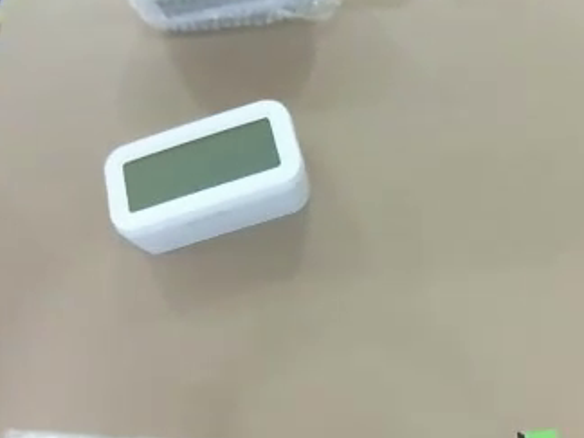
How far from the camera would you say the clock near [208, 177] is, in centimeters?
The clock near [208, 177] sits about 43.9 cm away.
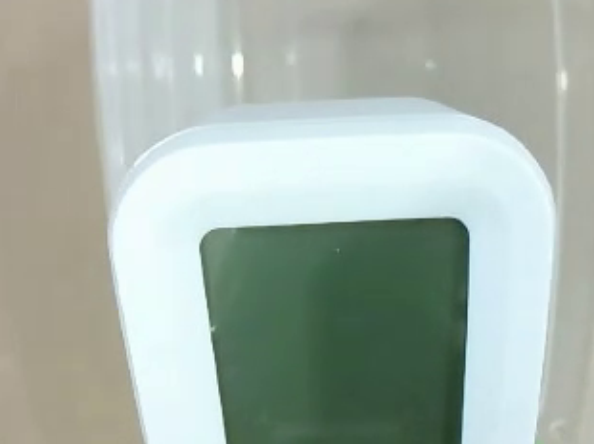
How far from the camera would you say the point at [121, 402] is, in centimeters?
The point at [121, 402] sits about 34.4 cm away.
